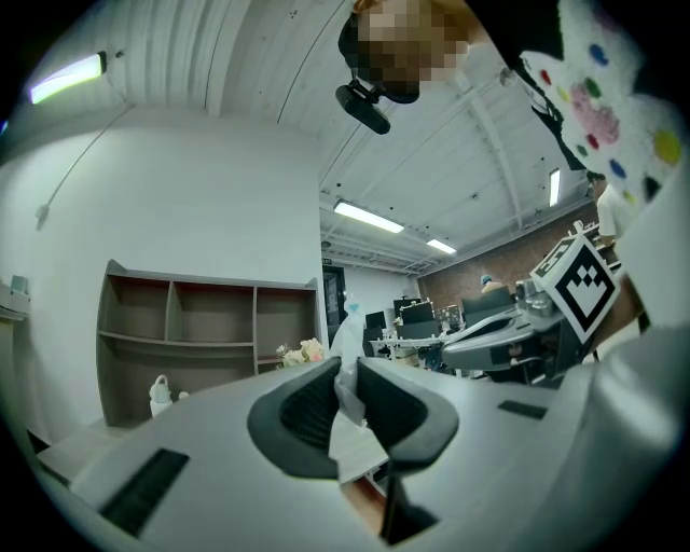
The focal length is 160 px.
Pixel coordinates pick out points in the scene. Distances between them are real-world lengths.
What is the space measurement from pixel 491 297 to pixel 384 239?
89.02 inches

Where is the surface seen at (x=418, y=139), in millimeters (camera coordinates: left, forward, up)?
(-815, 1356, 1489)

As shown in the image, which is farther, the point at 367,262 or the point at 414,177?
the point at 367,262

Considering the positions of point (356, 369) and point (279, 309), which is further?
point (279, 309)

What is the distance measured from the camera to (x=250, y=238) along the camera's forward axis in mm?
703

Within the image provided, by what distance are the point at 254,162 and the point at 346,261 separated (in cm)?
310.6

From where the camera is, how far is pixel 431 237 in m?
3.285

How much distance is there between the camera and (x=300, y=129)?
114.9 cm

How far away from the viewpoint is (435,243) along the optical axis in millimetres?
2984

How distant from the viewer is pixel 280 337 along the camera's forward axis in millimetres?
656

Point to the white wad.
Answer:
(348, 371)

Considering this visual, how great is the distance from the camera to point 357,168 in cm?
178.6

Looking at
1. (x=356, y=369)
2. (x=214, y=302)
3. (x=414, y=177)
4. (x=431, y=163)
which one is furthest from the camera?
(x=414, y=177)

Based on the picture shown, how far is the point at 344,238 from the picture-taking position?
10.305 feet

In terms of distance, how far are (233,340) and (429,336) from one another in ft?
7.742

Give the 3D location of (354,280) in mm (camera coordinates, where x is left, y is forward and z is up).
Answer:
(-258, 3939, -97)

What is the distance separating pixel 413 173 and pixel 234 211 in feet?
6.904

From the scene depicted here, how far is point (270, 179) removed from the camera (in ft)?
2.773
